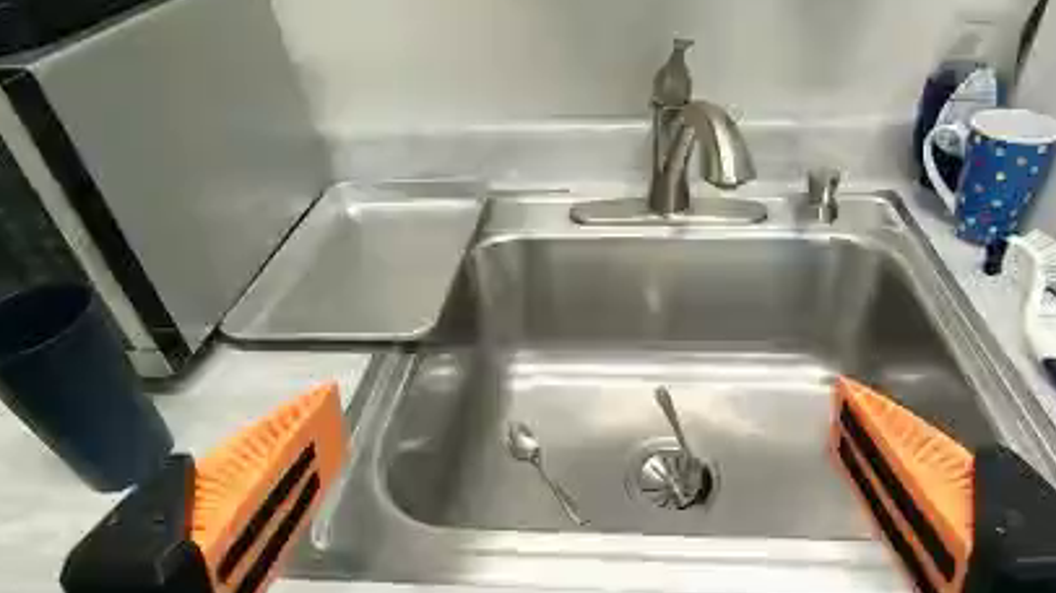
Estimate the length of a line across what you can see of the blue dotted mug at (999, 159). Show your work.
Real size ≈ 12.5 cm
Edges: (982, 114), (1021, 218)
Size in the image = sqrt((1021 - 982)^2 + (218 - 114)^2) = 111 px
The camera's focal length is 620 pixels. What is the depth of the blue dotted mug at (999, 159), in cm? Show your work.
Depth = focal length * real size / size in the image = 620 * 12.5 / 111 = 69.8 cm
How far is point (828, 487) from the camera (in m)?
0.709
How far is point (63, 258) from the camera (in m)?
0.502
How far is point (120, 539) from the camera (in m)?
0.111
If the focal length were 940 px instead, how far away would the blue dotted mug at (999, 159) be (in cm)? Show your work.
Depth = focal length * real size / size in the image = 940 * 12.5 / 111 = 105.9 cm
